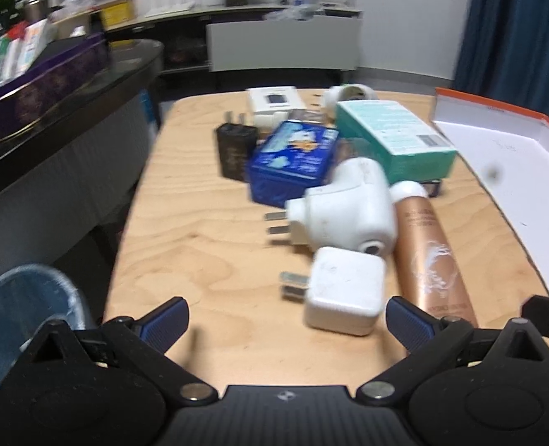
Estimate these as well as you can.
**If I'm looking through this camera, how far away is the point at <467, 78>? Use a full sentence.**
From where the picture was taken, the point at <467, 78> is about 1354 millimetres away.

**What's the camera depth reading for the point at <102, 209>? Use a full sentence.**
From where the picture was taken, the point at <102, 209> is about 428 millimetres away.

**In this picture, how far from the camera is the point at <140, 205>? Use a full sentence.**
The distance from the camera to the point at <140, 205> comes out to 225 millimetres.

